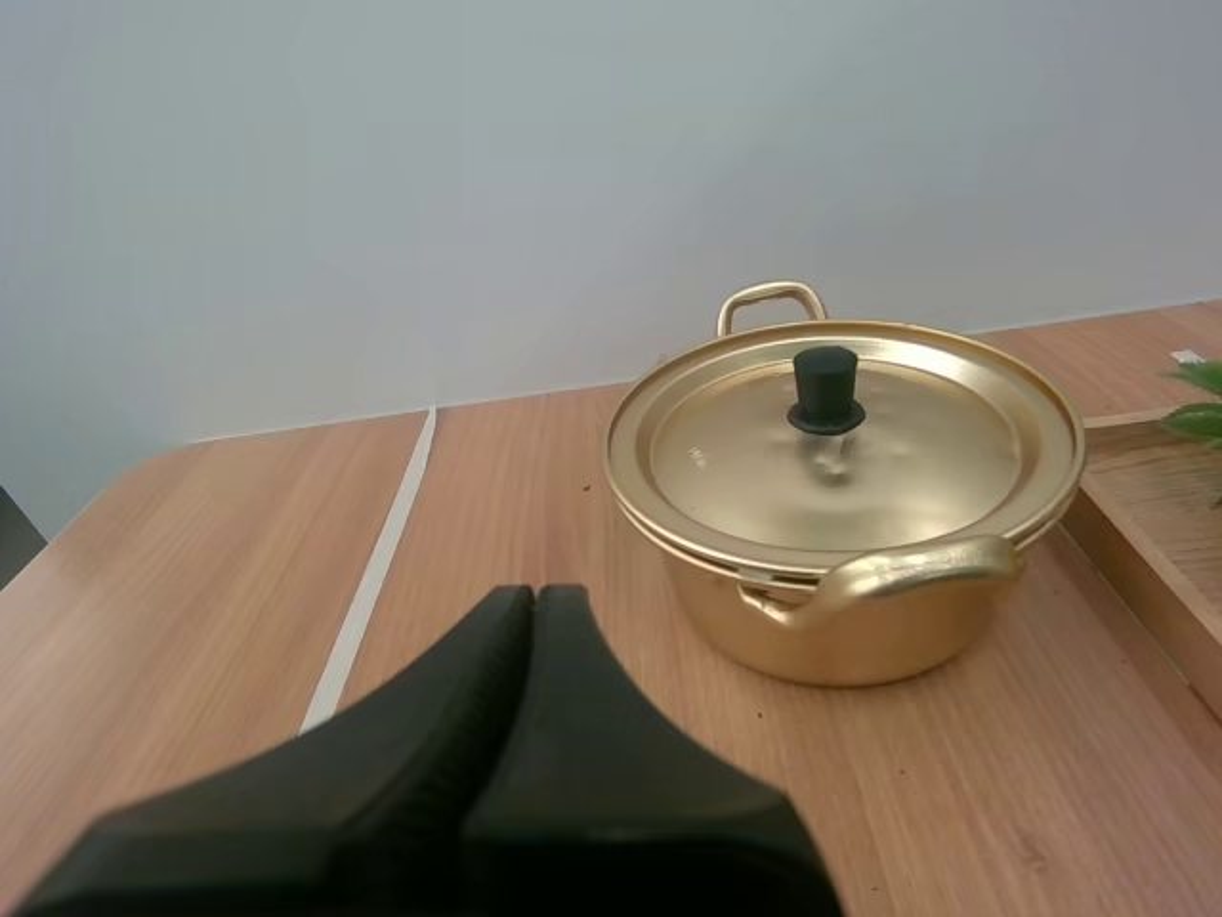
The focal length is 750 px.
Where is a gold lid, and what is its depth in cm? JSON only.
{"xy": [969, 447], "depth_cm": 25.8}
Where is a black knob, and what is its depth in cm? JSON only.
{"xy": [825, 371], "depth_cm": 26.1}
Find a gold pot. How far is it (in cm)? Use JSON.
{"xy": [842, 486], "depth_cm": 24.9}
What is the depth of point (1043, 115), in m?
0.41
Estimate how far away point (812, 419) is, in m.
0.27
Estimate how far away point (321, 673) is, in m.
0.32
